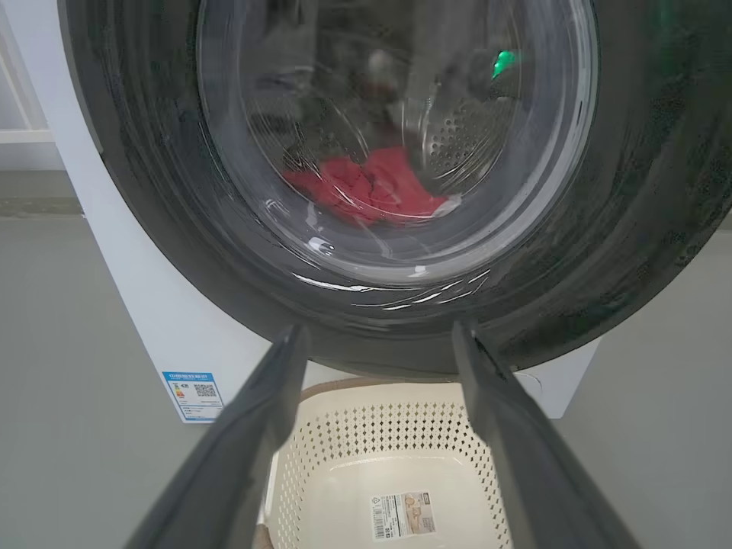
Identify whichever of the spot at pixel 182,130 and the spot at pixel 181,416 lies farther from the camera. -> the spot at pixel 181,416
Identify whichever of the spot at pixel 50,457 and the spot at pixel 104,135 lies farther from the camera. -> the spot at pixel 50,457
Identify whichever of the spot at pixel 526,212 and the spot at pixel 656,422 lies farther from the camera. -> the spot at pixel 656,422
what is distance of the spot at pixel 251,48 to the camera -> approx. 0.332 m
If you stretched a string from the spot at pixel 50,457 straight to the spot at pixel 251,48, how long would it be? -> approx. 0.616 m
